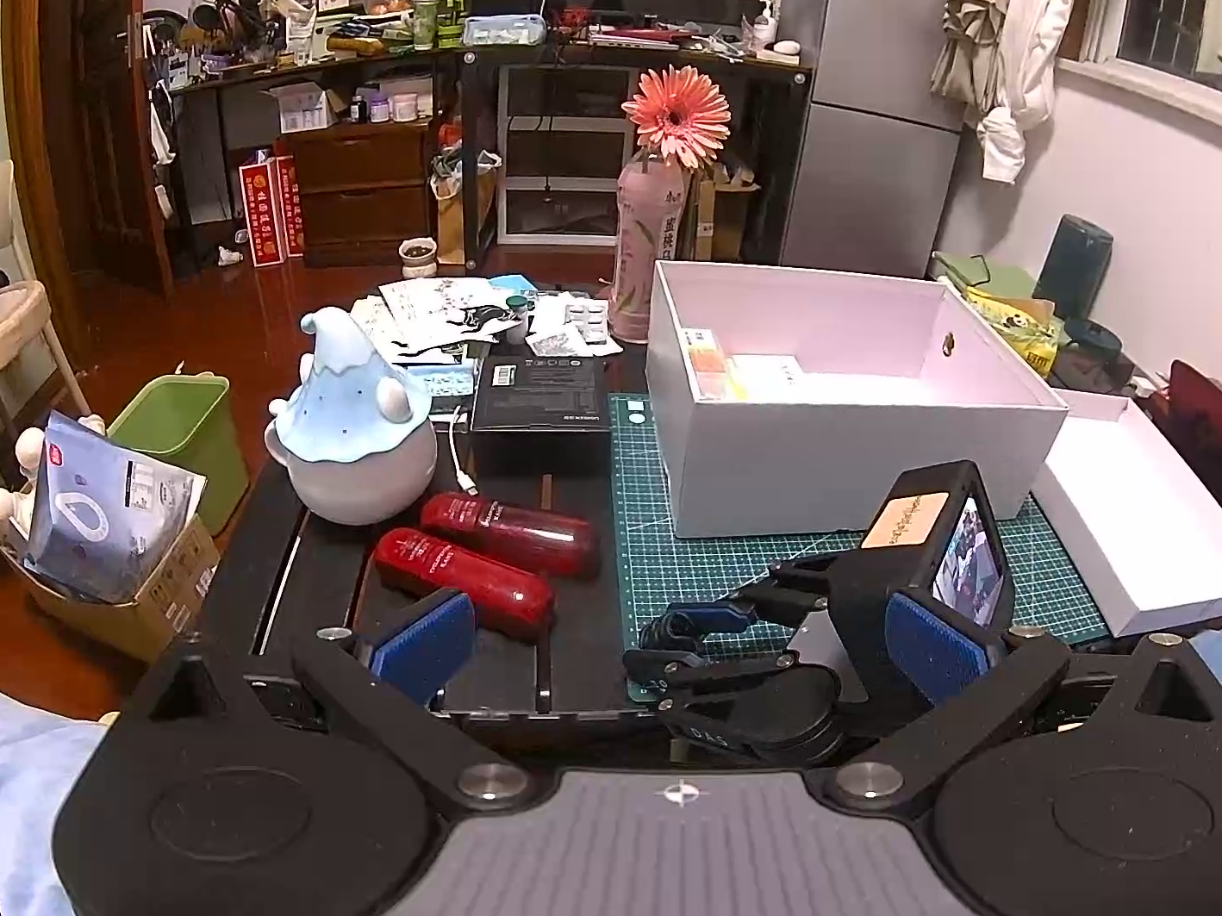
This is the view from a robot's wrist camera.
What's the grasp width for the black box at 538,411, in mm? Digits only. 98
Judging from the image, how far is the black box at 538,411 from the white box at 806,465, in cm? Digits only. 19.3
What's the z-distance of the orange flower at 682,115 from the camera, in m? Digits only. 0.512
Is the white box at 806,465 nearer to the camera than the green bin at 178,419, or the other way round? white box
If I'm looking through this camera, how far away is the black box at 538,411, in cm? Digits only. 45.5
